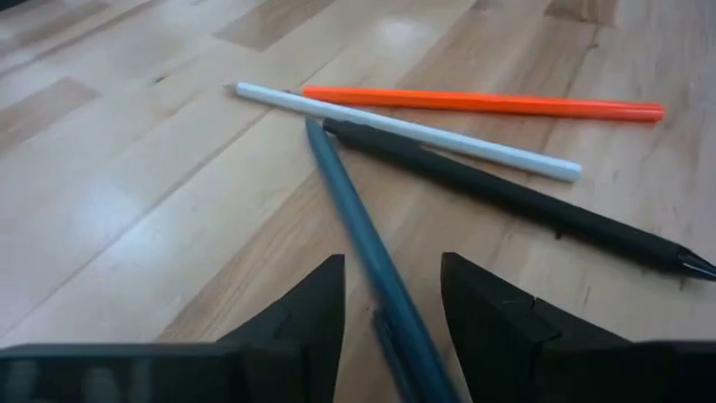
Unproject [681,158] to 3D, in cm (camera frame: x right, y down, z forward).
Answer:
(13.3, -1.9, 14.8)

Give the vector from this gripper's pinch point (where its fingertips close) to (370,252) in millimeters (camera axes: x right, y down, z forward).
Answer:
(-7, -2, 13)

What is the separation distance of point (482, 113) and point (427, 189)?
0.056m

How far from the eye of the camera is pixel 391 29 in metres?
0.228

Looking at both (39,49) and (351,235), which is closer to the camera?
(351,235)

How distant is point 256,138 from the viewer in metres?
0.169

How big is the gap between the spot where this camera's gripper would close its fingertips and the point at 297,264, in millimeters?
36

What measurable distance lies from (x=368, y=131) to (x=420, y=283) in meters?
0.071

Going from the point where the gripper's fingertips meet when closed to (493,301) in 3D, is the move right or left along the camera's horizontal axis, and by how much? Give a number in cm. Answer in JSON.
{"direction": "right", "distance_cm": 1.7}

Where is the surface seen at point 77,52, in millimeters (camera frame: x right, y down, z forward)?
(-182, -98, 232)

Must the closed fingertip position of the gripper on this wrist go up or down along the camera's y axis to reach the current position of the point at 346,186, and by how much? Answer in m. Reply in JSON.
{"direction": "up", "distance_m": 0.025}

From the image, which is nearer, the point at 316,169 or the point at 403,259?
the point at 403,259

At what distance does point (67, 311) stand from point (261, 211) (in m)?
0.071

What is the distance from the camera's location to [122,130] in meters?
0.179

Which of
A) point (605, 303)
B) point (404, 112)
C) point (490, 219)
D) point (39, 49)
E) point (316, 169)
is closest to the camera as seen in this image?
point (605, 303)

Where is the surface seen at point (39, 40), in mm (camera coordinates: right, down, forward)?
(-216, -110, 244)

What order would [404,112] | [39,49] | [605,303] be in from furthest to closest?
[39,49], [404,112], [605,303]

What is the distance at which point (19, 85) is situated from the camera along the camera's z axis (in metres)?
0.210

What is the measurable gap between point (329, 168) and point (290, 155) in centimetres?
2.4

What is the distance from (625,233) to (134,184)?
18.8 centimetres

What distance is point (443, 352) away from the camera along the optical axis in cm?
10.6

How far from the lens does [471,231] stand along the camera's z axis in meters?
0.131

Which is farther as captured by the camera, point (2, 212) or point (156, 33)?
point (156, 33)

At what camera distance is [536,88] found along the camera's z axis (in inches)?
7.15

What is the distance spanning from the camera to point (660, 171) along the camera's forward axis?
144 mm

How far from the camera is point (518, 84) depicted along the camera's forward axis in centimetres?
18.5

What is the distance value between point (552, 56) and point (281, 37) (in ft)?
0.525
